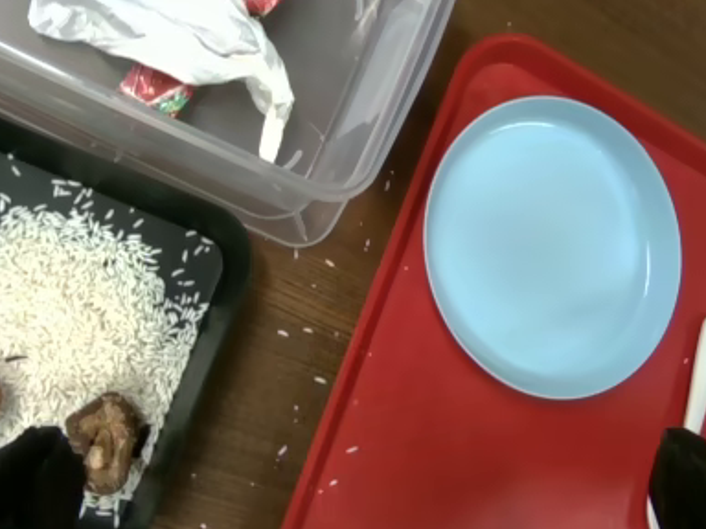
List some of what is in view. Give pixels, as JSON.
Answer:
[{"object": "clear tub", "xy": [385, 81]}]

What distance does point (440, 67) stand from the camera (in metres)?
0.367

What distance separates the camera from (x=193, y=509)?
30.6cm

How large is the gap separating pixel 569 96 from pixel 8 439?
1.235 ft

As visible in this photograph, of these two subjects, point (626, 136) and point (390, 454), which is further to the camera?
point (626, 136)

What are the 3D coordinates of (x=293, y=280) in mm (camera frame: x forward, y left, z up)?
(330, 33, -8)

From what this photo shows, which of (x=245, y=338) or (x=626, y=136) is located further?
(x=626, y=136)

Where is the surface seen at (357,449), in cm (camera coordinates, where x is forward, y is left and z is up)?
(33.2, -0.3, -10.2)

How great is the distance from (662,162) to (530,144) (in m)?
0.112

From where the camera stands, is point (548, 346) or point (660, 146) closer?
point (548, 346)

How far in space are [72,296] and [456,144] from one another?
0.225 m

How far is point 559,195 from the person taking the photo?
0.379 m

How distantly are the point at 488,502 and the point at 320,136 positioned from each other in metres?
0.234

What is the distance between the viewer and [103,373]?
0.963 feet

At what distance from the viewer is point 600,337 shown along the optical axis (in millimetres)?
379

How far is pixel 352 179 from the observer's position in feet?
0.781

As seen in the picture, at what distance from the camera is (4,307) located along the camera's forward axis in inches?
11.20

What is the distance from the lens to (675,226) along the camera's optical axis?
15.28 inches
